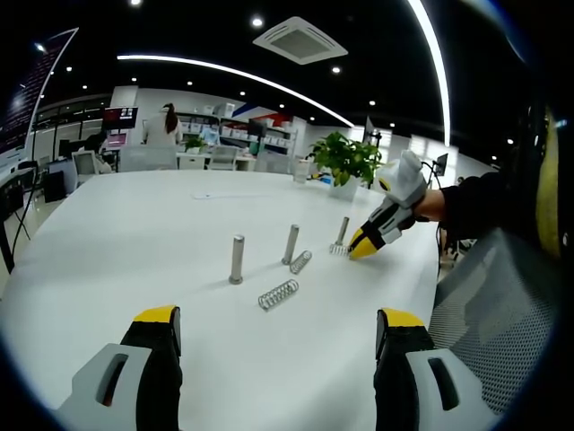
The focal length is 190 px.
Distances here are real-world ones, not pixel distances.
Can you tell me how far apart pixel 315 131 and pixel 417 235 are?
6.988 m

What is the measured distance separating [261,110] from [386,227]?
22.852 feet

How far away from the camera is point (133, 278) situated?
0.545 feet

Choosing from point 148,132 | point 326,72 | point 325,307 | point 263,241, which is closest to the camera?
point 325,307

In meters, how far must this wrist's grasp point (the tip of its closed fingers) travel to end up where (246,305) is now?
0.083

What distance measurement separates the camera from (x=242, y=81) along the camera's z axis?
4.155m

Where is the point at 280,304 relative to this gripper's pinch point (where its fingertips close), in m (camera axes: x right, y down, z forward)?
(-0.005, 0.030, 0.078)

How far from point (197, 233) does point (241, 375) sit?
255 millimetres

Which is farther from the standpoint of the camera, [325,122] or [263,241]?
[325,122]

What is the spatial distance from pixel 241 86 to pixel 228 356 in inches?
243.68

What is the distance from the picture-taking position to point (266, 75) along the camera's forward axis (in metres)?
3.512

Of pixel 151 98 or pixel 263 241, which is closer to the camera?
pixel 263 241

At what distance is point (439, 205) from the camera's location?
0.232 meters

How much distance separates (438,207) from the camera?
23.4 centimetres

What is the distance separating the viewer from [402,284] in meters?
0.261

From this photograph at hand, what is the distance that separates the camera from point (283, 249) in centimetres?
31.5

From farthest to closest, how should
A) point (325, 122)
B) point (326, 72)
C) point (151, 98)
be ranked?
point (325, 122), point (151, 98), point (326, 72)

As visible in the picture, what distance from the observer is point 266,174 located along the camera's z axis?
128.5 cm

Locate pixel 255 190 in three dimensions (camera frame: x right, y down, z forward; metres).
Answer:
(-0.101, -0.123, 0.708)

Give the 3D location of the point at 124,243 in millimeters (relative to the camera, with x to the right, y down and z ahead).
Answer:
(-245, 32, 219)

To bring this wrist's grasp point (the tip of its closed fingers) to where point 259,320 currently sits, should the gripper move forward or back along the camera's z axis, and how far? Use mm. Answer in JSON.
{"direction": "forward", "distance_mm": 52}

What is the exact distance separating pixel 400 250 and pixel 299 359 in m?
0.387

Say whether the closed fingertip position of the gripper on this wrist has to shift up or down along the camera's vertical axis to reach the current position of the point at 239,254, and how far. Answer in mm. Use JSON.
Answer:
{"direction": "up", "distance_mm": 25}

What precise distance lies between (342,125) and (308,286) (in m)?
7.065

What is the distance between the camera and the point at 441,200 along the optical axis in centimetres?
23.0

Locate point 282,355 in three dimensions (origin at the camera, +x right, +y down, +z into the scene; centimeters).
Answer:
(0.0, 11.2, 13.3)
